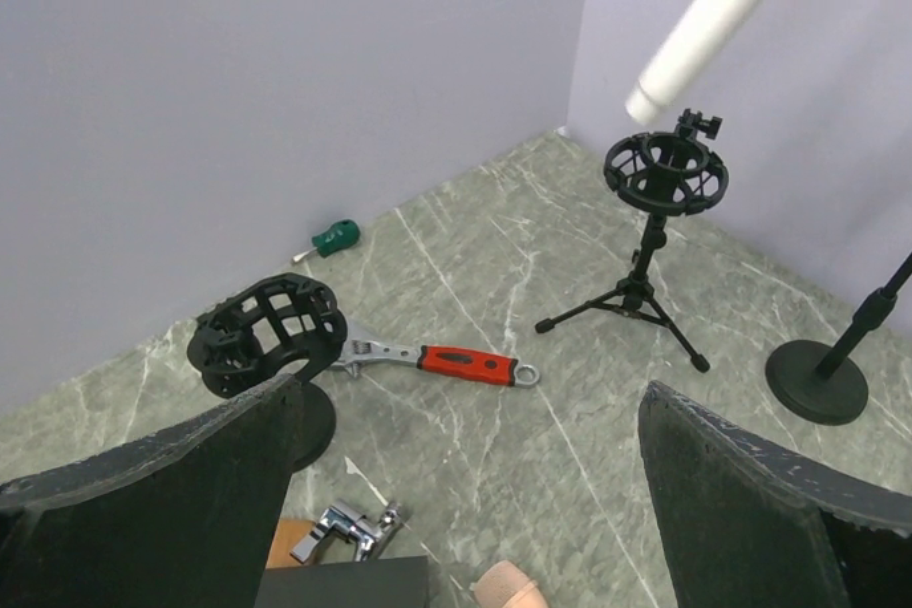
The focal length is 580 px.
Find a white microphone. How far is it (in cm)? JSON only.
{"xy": [708, 25], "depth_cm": 34.8}
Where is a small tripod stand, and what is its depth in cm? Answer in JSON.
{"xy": [665, 173], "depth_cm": 43.7}
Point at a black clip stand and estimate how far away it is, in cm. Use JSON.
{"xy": [817, 381], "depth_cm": 63.7}
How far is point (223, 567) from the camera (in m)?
0.105
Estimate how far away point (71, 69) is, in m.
0.457
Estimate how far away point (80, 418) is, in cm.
57.7
